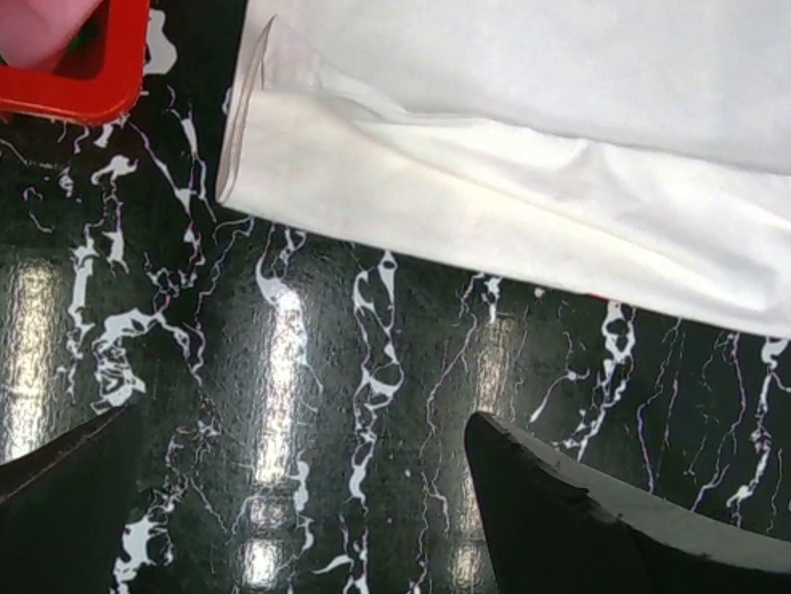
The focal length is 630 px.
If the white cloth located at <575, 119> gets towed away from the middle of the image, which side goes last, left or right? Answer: Left.
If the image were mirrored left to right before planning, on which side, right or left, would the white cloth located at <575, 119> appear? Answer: Left.
